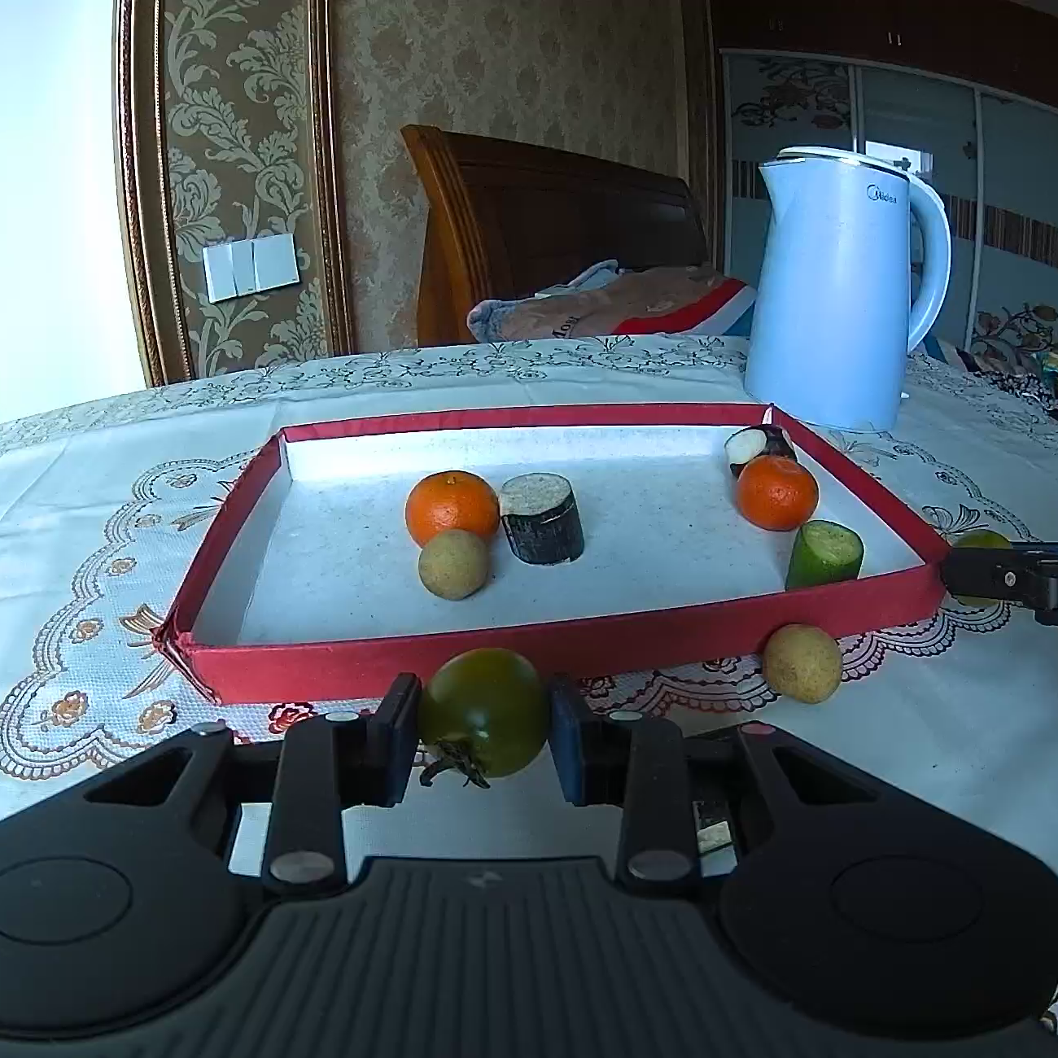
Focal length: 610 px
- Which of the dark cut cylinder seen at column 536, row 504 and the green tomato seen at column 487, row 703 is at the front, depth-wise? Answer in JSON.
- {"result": "green tomato"}
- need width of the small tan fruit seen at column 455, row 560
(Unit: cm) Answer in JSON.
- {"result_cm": 2.8}
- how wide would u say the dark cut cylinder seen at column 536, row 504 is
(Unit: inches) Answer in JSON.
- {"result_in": 1.3}
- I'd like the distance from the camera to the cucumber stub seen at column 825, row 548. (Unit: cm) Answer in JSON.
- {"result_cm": 22.8}
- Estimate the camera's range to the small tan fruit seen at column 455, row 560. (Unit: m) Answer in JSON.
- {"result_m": 0.242}
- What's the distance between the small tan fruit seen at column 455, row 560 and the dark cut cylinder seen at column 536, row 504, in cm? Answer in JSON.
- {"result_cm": 4.6}
